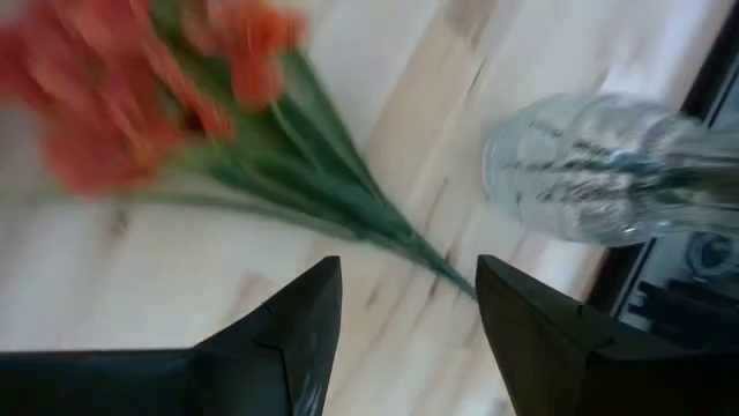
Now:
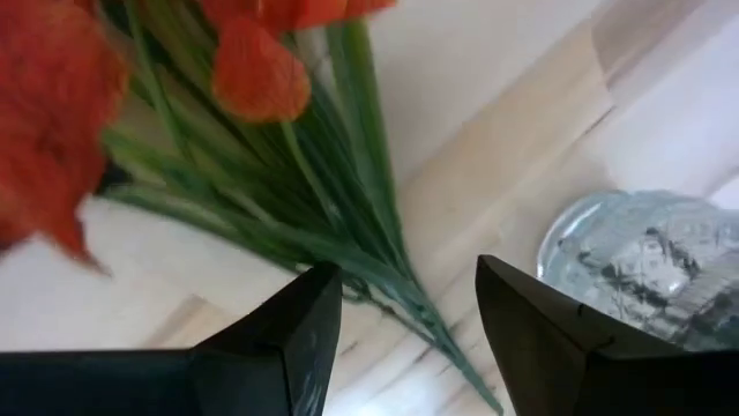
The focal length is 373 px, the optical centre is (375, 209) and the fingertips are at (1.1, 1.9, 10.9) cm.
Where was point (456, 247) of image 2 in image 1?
[420, 187]
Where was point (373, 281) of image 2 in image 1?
[371, 227]
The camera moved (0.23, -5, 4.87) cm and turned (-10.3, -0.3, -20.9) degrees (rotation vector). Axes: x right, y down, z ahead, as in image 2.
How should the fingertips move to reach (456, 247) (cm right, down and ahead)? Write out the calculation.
Match in image 1: (420, 187)
Lens distortion: small
Without the rotation = (420, 187) rotated by (10.3, 0.3, 20.9) degrees = (440, 138)
Shift in y = 138 − 247 = -109 px
Pixels from centre = 138 − 209 = -71 px
Depth = (focal length × move down − pixels from centre × move ahead) ÷ shift = (373 × (-5) − (-71) × 4.87) ÷ (-109) = (-1865 − (-345.77)) ÷ (-109) = -1519.23 ÷ (-109) = 13.9 cm
Right of the camera = (x − centre x) × depth ÷ focal length = (456 − 375) × 13.9 ÷ 373 = 3.0 cm
Down from the camera = (y − centre y) × depth ÷ focal length = (247 − 209) × 13.9 ÷ 373 = 1.4 cm
From the fingertips = (right, down, depth) − fingertips = (3.0, 1.4, 13.9) − (1.1, 1.9, 10.9) = (1.9, -0.5, 3.0) cm
Between the fingers? no
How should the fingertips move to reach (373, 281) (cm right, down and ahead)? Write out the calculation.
Match in image 1: (371, 227)
Lens distortion: small
Without the rotation = (371, 227) rotated by (10.3, 0.3, 20.9) degrees = (379, 159)
Shift in y = 159 − 281 = -122 px
Pixels from centre = 159 − 209 = -50 px
Depth = (focal length × move down − pixels from centre × move ahead) ÷ shift = (373 × (-5) − (-50) × 4.87) ÷ (-122) = (-1865 − (-243.5)) ÷ (-122) = -1621.5 ÷ (-122) = 13.3 cm
Right of the camera = (x − centre x) × depth ÷ focal length = (373 − 375) × 13.3 ÷ 373 = -0.1 cm
Down from the camera = (y − centre y) × depth ÷ focal length = (281 − 209) × 13.3 ÷ 373 = 2.6 cm
From the fingertips = (right, down, depth) − fingertips = (-0.1, 2.6, 13.3) − (1.1, 1.9, 10.9) = (-1.2, 0.7, 2.4) cm
Between the fingers? no
